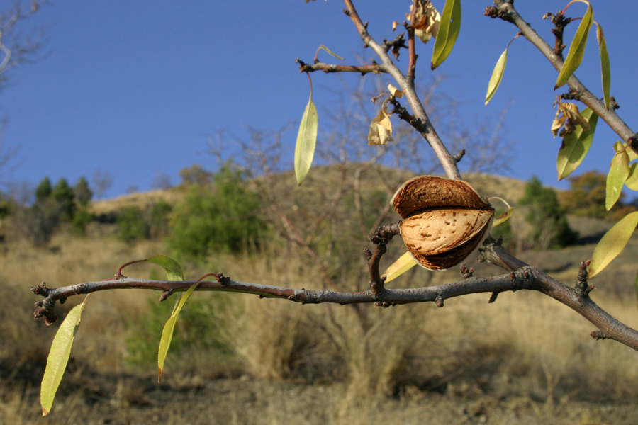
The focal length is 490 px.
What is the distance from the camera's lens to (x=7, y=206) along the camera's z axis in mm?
13539

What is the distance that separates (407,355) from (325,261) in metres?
0.91

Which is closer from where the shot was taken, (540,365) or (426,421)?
(426,421)

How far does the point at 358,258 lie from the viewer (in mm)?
3689

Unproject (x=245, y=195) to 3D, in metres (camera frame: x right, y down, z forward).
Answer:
(-0.86, -0.20, 5.75)

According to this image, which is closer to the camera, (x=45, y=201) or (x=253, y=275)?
(x=253, y=275)

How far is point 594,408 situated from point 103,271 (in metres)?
7.39

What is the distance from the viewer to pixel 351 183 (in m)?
3.73

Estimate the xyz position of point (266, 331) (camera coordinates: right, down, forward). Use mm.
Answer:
(-400, 917, 3760)

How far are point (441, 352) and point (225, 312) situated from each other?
1.90 meters

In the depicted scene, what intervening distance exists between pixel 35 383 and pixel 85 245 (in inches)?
351

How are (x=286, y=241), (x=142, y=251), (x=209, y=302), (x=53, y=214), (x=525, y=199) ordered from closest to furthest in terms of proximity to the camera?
(x=286, y=241) → (x=209, y=302) → (x=142, y=251) → (x=53, y=214) → (x=525, y=199)

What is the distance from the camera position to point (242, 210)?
5.49 meters

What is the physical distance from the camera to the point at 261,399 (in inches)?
135

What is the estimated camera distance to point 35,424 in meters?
2.61

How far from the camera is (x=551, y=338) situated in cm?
455

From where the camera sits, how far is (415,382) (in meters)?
3.57

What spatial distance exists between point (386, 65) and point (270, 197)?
2.88 m

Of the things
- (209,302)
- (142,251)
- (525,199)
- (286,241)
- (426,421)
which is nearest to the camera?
(426,421)

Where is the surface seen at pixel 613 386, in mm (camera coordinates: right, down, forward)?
(2293, 1355, 3812)

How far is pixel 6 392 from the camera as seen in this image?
9.96ft

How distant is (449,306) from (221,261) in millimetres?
2162
